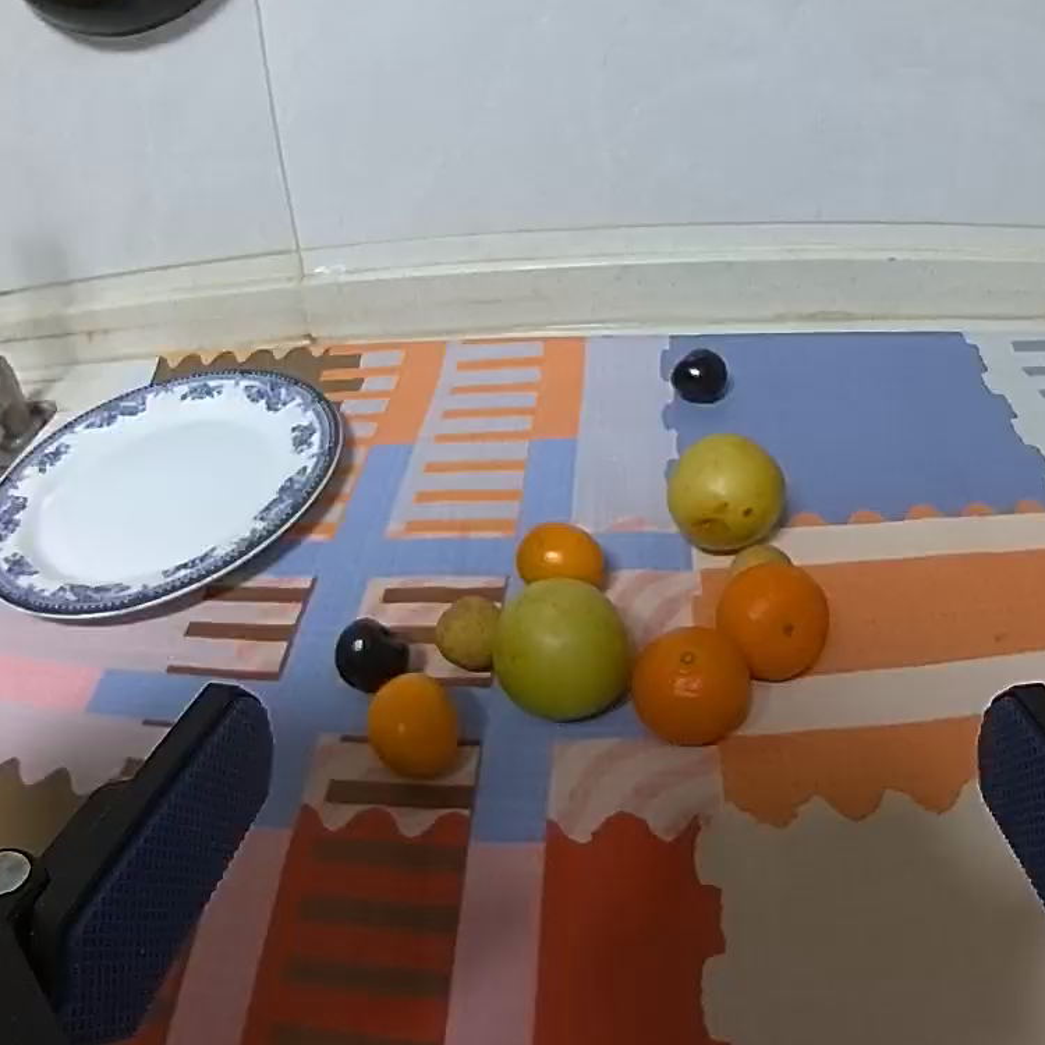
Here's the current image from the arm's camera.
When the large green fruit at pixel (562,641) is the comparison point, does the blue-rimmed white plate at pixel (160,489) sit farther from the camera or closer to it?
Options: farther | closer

farther

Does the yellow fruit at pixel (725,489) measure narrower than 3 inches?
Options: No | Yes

Yes

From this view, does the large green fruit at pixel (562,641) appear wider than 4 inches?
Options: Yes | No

No

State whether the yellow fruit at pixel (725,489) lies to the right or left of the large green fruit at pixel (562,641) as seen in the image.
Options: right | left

right

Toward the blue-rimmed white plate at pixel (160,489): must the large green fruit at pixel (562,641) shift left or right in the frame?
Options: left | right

left

